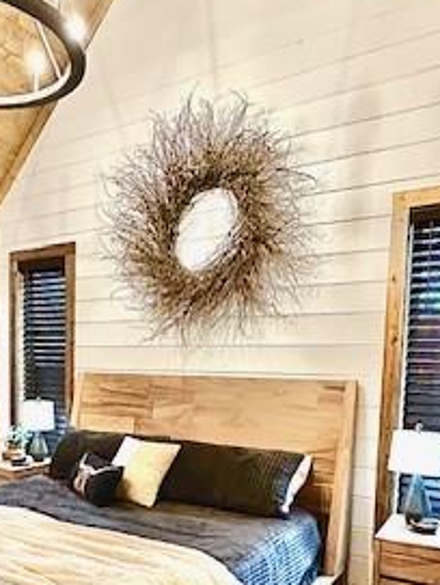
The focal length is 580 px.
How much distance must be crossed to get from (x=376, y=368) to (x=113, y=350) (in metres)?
1.85

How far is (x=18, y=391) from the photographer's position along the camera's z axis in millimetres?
4743

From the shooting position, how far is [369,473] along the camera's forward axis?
10.4 feet

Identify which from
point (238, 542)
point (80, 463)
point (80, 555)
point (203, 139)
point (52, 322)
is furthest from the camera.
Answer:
point (52, 322)

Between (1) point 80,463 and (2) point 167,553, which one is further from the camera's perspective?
(1) point 80,463

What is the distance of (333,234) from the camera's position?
3491 millimetres

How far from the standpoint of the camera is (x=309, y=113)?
3.66m

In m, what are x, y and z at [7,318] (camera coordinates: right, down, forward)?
(-1.84, 0.25, 4.85)

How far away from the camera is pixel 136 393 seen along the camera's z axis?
3.91 m

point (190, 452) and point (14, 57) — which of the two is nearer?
point (190, 452)

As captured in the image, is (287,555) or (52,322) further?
(52,322)

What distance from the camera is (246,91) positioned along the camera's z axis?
387cm

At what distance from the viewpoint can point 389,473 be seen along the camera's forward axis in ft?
10.3

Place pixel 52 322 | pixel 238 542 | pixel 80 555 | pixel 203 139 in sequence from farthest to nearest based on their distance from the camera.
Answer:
pixel 52 322, pixel 203 139, pixel 238 542, pixel 80 555

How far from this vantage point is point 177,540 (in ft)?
7.71

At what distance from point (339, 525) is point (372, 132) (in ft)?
6.95

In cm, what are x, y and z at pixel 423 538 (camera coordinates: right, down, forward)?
(91, 112, 256)

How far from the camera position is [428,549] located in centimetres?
248

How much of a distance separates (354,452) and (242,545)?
42.5 inches

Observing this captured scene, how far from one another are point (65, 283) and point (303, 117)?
6.81ft

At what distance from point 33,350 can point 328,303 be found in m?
2.58

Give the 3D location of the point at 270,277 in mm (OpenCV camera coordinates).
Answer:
(282, -45, 3619)

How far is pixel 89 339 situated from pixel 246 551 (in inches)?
93.4
